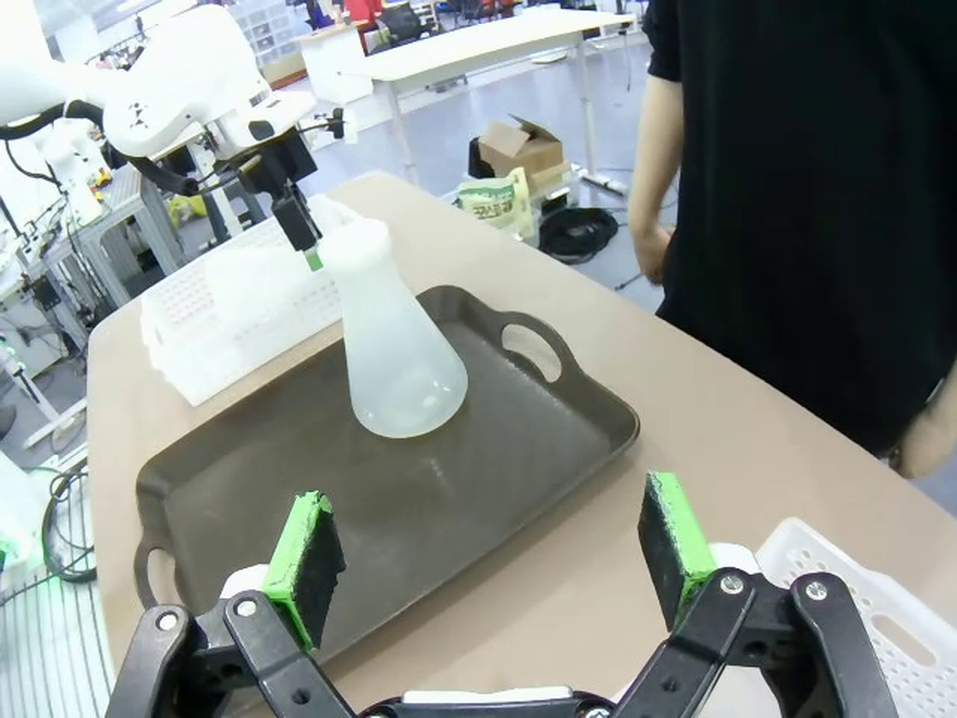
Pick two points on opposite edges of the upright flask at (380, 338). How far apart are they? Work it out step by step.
Actual size ~ 17.6 cm
Endpoints: (323, 237), (432, 430)
Size in the image = sqrt((432 - 323)**2 + (430 - 237)**2) = 222 px
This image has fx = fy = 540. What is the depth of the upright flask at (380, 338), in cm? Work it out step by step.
Depth = focal length * actual size / size in the image = 540 * 17.6 / 222 = 42.8 cm
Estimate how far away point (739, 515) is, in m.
0.35
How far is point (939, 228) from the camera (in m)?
0.31
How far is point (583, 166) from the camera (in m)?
2.64
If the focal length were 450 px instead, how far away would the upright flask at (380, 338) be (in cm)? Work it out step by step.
Depth = focal length * actual size / size in the image = 450 * 17.6 / 222 = 35.7 cm
